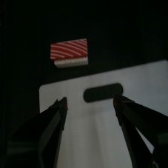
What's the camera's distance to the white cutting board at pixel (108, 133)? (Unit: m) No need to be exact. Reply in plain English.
The white cutting board at pixel (108, 133) sits 0.23 m from the camera.
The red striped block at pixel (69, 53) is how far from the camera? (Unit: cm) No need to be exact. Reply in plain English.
From where the picture was taken, the red striped block at pixel (69, 53) is about 25 cm away.
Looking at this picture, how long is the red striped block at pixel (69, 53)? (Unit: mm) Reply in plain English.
At full length, the red striped block at pixel (69, 53) measures close to 81 mm.
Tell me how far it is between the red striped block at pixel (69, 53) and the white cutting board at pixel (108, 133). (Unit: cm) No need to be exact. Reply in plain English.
The segment joining the red striped block at pixel (69, 53) and the white cutting board at pixel (108, 133) has a length of 15 cm.
